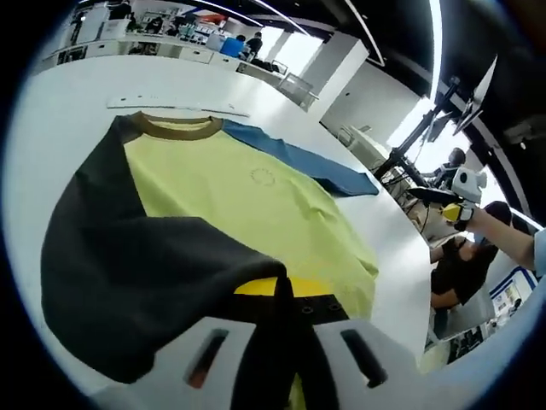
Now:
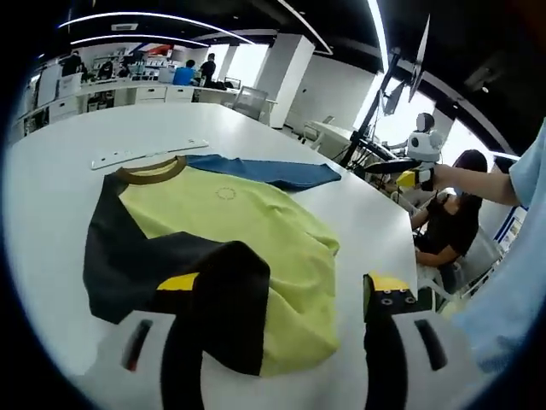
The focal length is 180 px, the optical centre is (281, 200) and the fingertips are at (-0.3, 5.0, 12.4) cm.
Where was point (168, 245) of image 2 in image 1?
[171, 235]
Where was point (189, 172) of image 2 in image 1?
[223, 138]
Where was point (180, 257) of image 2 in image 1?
[188, 261]
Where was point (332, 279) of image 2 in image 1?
[367, 315]
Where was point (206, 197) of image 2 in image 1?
[238, 176]
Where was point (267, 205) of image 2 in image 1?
[310, 205]
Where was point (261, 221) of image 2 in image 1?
[300, 224]
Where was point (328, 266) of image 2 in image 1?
[366, 297]
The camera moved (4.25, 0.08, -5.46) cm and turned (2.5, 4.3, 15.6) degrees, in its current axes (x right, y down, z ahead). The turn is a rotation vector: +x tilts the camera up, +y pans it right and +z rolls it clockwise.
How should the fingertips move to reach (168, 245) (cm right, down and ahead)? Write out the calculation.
Same point in image 1: (171, 235)
Lens distortion: significant, but it mostly cancels in the depth
With the camera's turn undone = (171, 235) rotated by (-2.5, -4.3, -15.6) degrees = (166, 277)
Shift in y = 277 - 245 = 32 px
Pixels from centre = 277 - 200 = 77 px
Depth = (focal length · move down - pixels from centre · move ahead) / shift = (180 · 0.08 - 77 · (-5.46)) / 32 = (14.4 - (-420.42)) / 32 = 434.82 / 32 = 13.6 cm
Right of the camera ≈ -10.3 cm
Down from the camera ≈ 4.1 cm
Offset = (right, down, depth) - fingertips = (-10.3, 4.1, 13.6) - (-0.3, 5.0, 12.4) = (-10.0, -0.9, 1.2) cm
Between the fingers? no
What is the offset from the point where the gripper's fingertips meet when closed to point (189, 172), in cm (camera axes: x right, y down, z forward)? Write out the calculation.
Same point in image 1: (223, 138)
Lens distortion: small
With the camera's turn undone = (223, 138) rotated by (-2.5, -4.3, -15.6) degrees = (195, 165)
Shift in y = 165 - 172 = -7 px, too small to triangulate
Depth by eye ≈ 28.1 cm
Right of the camera ≈ -16.0 cm
Down from the camera ≈ -4.9 cm
Offset = (right, down, depth) - fingertips = (-16.0, -4.9, 28.1) - (-0.3, 5.0, 12.4) = (-15.7, -9.9, 15.7) cm
Between the fingers? no
